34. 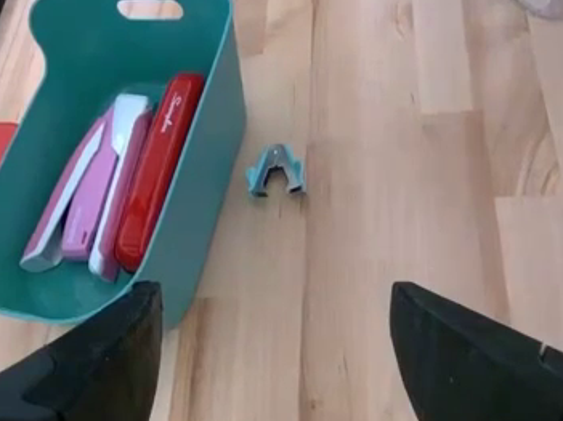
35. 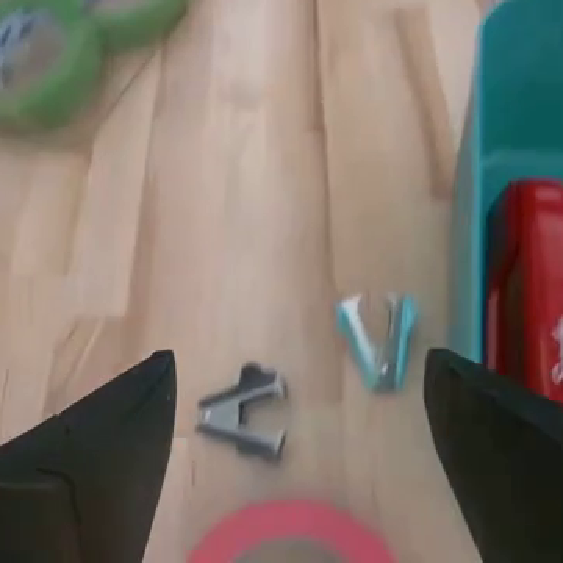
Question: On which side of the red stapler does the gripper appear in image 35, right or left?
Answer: left

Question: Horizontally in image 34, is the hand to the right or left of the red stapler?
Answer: right

